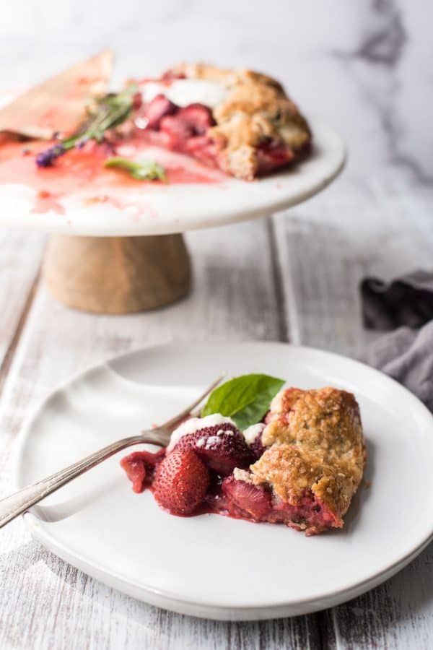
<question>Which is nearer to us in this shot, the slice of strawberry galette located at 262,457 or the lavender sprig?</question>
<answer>the slice of strawberry galette</answer>
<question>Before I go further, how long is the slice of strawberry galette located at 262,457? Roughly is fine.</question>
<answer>roughly 5 inches</answer>
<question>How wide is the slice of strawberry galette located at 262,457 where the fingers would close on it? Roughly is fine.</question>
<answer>roughly 3 inches</answer>
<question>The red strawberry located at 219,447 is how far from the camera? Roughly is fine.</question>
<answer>roughly 24 inches</answer>
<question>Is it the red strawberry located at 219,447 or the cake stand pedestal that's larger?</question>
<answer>the cake stand pedestal</answer>
